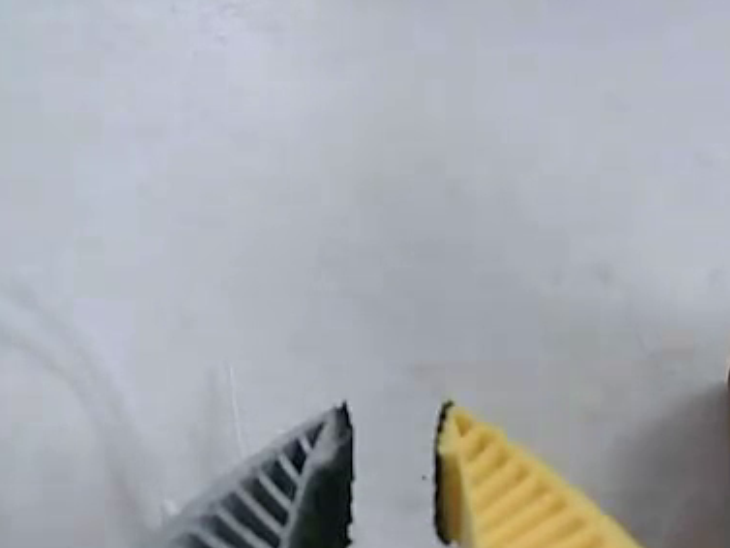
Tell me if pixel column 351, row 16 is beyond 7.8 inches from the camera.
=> Yes
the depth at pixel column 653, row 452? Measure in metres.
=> The camera is 0.229 metres from pixel column 653, row 452.
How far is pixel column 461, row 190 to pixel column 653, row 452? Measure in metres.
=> 0.114 metres
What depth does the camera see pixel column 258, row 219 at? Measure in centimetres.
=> It's about 30.5 centimetres away.
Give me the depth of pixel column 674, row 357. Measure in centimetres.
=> Somewhere near 24.7 centimetres.
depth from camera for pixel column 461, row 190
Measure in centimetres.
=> 30.1 centimetres, roughly.
